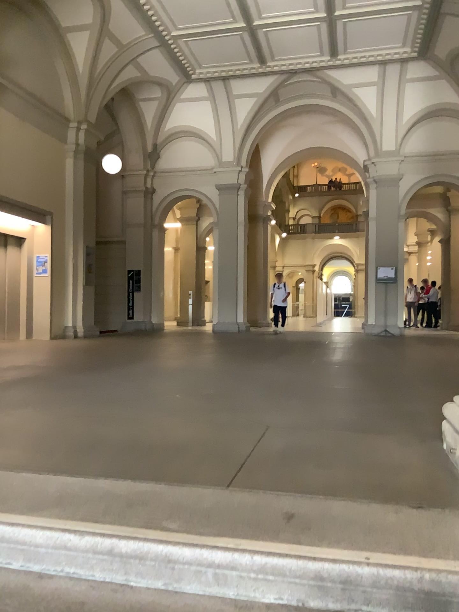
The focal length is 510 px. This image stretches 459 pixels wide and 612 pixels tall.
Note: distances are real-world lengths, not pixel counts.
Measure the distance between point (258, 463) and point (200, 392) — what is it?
1830 mm

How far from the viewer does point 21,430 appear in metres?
2.67

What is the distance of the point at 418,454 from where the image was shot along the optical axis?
226cm

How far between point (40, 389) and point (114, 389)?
58 centimetres

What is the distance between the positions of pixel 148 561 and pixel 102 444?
99 cm

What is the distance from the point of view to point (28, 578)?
58.3 inches

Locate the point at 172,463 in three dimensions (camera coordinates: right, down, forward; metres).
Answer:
(-0.23, 0.67, 2.10)

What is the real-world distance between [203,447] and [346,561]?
3.63ft

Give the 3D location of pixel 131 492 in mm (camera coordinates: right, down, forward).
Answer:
(-337, 671, 1776)

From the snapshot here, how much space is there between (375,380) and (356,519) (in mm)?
3001

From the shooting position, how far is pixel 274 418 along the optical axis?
2.99 m

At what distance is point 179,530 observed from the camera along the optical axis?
1484 millimetres

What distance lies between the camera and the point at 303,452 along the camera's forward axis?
2305 mm

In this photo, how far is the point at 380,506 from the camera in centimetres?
167

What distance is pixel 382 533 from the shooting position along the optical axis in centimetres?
149

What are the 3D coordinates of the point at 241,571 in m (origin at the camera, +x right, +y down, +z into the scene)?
(0.04, 0.74, 1.39)

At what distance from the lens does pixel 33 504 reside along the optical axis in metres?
1.65
